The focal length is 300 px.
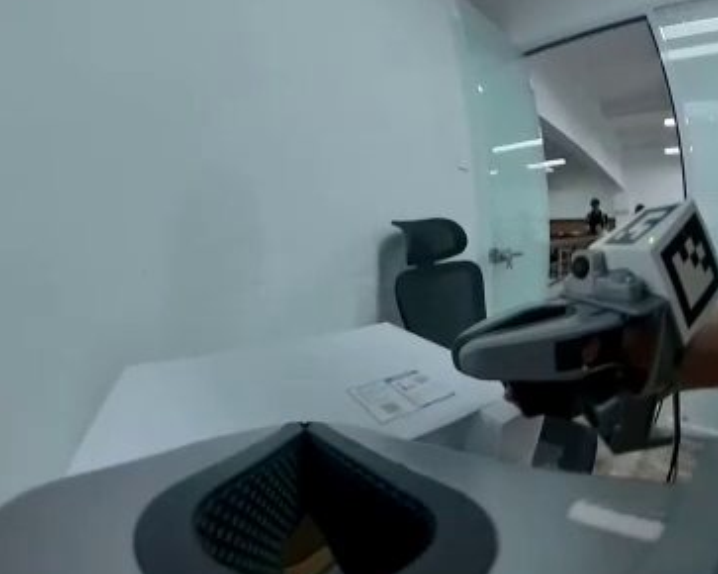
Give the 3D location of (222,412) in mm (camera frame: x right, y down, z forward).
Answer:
(-125, 120, 250)

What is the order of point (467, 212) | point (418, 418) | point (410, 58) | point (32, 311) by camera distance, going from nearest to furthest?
point (418, 418) < point (32, 311) < point (410, 58) < point (467, 212)

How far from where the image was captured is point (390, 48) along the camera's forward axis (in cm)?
102.6

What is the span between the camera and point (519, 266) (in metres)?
1.670

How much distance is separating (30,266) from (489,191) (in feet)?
5.845

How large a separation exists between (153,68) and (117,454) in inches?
34.24

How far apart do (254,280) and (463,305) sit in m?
0.763

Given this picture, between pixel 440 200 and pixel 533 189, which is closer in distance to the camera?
pixel 440 200

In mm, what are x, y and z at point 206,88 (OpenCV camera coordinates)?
(-394, -544, 646)

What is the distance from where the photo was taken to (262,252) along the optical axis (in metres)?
0.803

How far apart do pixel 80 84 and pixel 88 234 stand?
38.9 cm

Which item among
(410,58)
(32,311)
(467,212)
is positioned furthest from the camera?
(467,212)

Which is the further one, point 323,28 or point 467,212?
point 467,212

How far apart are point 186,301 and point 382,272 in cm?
67.1

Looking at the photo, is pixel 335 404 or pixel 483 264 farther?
pixel 483 264

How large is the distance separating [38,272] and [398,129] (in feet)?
4.036

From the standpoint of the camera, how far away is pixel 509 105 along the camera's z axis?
155.5 cm

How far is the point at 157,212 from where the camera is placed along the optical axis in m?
0.617

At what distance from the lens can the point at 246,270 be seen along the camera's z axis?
779 mm

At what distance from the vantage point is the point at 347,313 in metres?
1.009

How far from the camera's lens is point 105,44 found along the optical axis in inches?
18.04

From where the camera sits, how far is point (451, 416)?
9.95 inches

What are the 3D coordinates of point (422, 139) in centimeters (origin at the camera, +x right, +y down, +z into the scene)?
(27.3, -60.2, 116.1)
